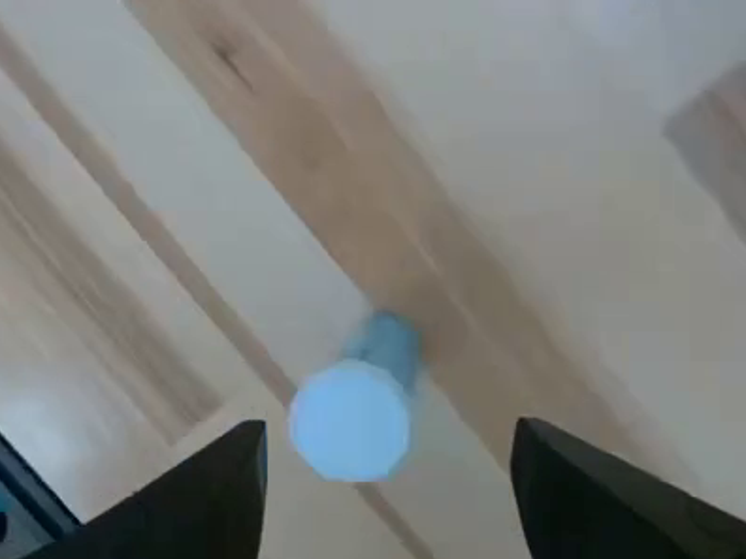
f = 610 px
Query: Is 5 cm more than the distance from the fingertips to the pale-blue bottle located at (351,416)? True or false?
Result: true
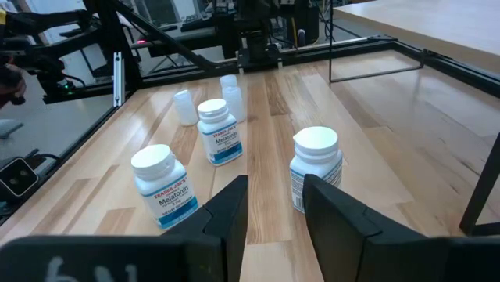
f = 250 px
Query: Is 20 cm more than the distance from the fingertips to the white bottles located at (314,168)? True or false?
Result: true
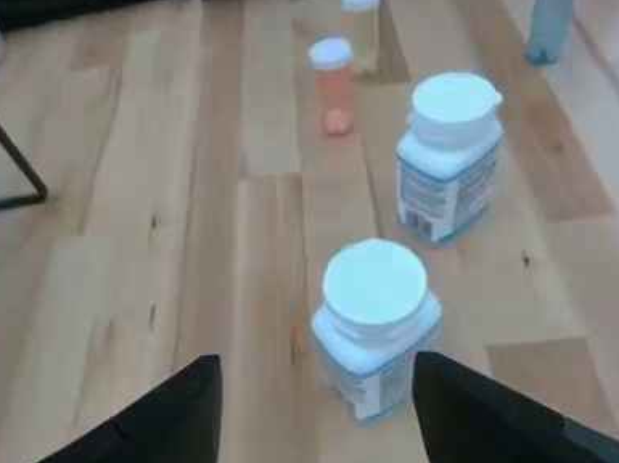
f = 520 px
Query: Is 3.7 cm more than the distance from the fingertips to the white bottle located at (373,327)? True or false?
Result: false
